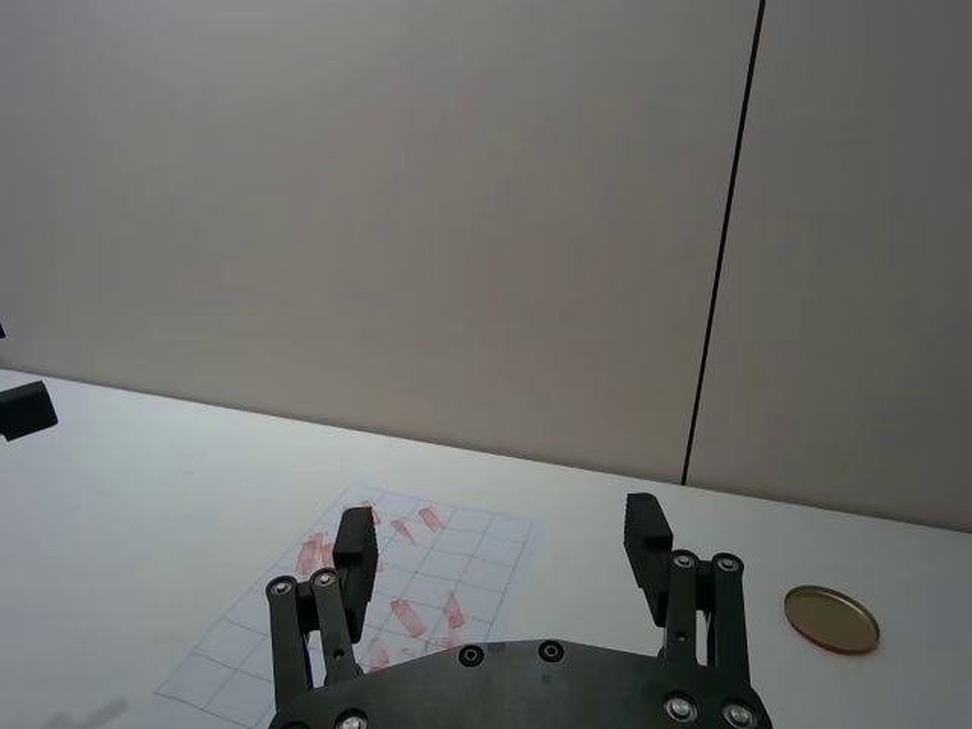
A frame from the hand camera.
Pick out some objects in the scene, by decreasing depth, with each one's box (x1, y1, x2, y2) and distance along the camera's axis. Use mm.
white grid paper: [149, 488, 533, 729], 506 mm
gold metal lid: [784, 585, 879, 655], 467 mm

